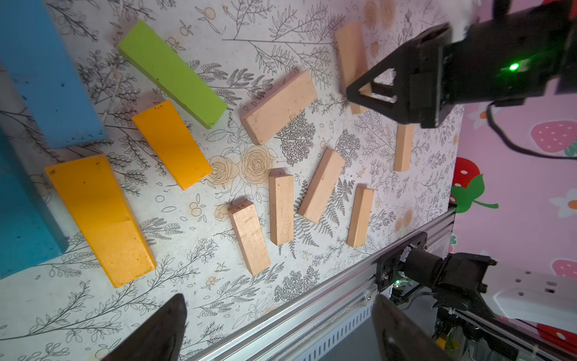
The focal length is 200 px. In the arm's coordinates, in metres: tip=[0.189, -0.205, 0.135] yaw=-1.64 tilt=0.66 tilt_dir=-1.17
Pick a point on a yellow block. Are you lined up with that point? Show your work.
Yellow block: pixel (83, 179)
Spot straight below the gripper: (207, 222)
Offset right in the picture ≈ -0.080 m
Offset up in the picture ≈ 0.049 m
Picture right, in the arm's axes = (cos(yaw), sin(yaw)) = (cos(-1.64), sin(-1.64)) = (-0.069, -0.998)
Picture up, in the arm's axes = (-sin(yaw), cos(yaw)) = (0.998, -0.069)
Move = offset right × picture right + offset up × picture up = -0.080 × (-0.069, -0.998) + 0.049 × (0.998, -0.069) = (0.054, 0.076) m
Target = tip + move = (0.189, -0.205) + (0.054, 0.076) = (0.243, -0.129) m
Length of the move = √(0.054² + 0.076²) = 0.093 m
Lined up (within 0.02 m)? 0.093 ≥ 0.02, so no
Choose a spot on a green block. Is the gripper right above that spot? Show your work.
Green block: pixel (143, 48)
Spot straight below the gripper: (207, 222)
Offset right in the picture ≈ -0.038 m
Offset up in the picture ≈ 0.131 m
Picture right, in the arm's axes = (cos(yaw), sin(yaw)) = (cos(-1.64), sin(-1.64)) = (-0.069, -0.998)
Picture up, in the arm's axes = (-sin(yaw), cos(yaw)) = (0.998, -0.069)
Move = offset right × picture right + offset up × picture up = -0.038 × (-0.069, -0.998) + 0.131 × (0.998, -0.069) = (0.133, 0.029) m
Target = tip + move = (0.189, -0.205) + (0.133, 0.029) = (0.322, -0.176) m
Length of the move = √(0.133² + 0.029²) = 0.136 m
Lined up (within 0.02 m)? 0.136 ≥ 0.02, so no
